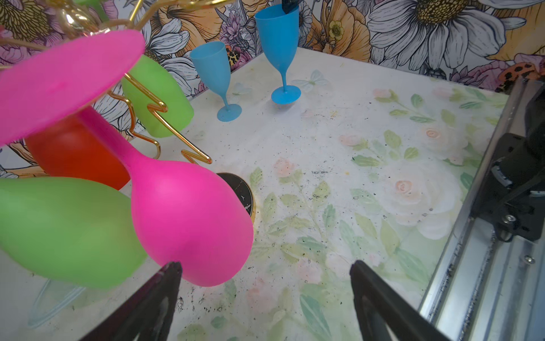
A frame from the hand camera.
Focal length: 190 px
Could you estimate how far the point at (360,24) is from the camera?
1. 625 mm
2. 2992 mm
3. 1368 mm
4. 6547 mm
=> 1
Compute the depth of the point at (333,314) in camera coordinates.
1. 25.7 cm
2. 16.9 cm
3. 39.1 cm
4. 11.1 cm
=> 1
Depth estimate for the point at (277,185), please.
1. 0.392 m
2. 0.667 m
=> 1
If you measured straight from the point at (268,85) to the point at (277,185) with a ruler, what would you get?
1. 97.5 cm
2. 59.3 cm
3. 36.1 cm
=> 3
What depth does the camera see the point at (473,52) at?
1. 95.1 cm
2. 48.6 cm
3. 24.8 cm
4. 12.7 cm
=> 2
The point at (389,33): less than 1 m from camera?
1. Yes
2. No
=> 1
